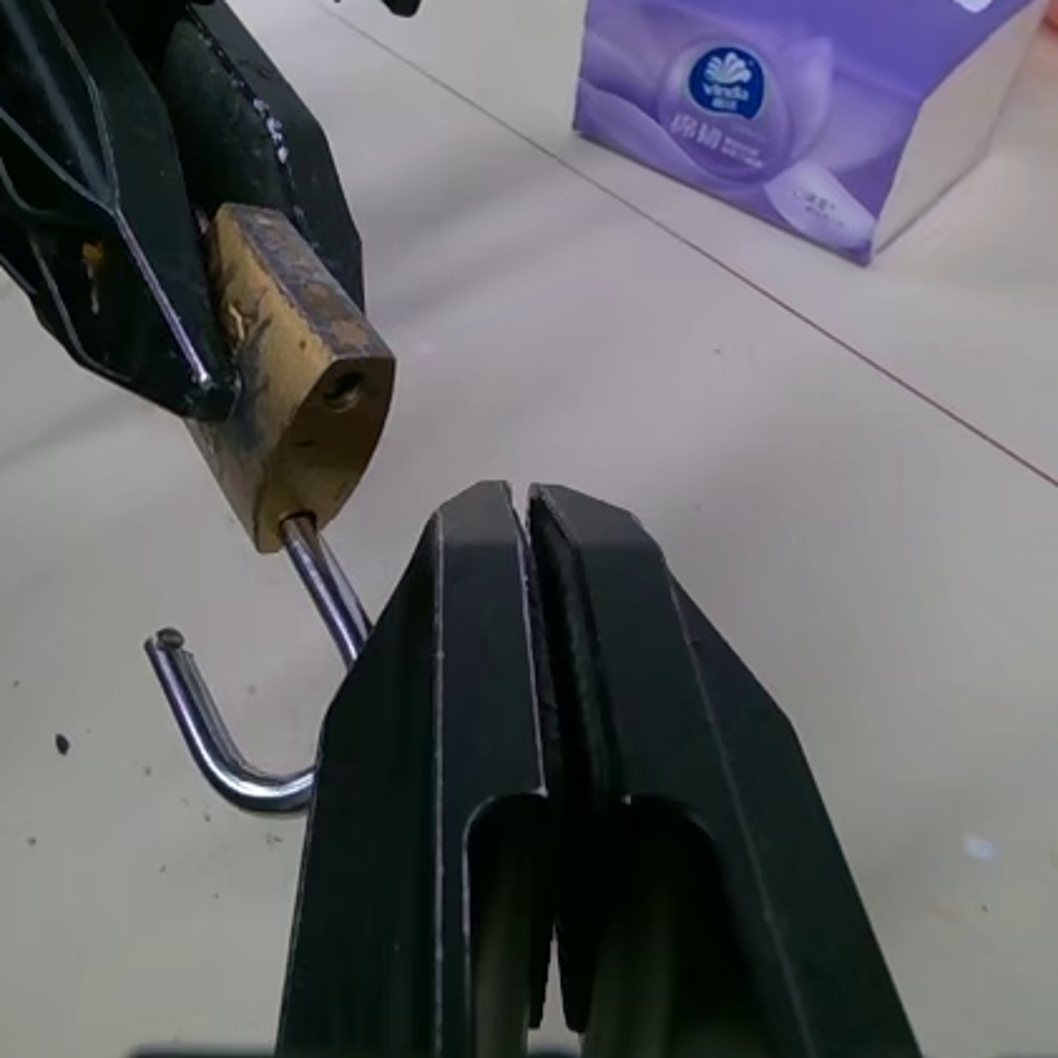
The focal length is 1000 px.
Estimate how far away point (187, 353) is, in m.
0.093
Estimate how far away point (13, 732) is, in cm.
20.8
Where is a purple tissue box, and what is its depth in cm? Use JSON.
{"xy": [818, 66], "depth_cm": 28.2}
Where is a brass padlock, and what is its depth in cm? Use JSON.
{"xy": [297, 400], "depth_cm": 8.8}
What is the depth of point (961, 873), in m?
0.185
